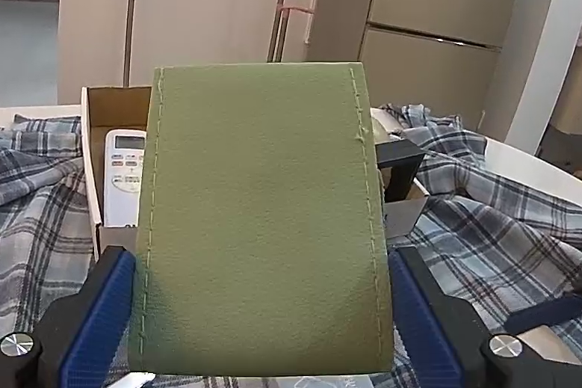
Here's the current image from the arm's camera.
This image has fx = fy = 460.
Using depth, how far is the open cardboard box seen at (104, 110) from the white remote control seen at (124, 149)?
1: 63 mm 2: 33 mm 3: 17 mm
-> 1: 63 mm
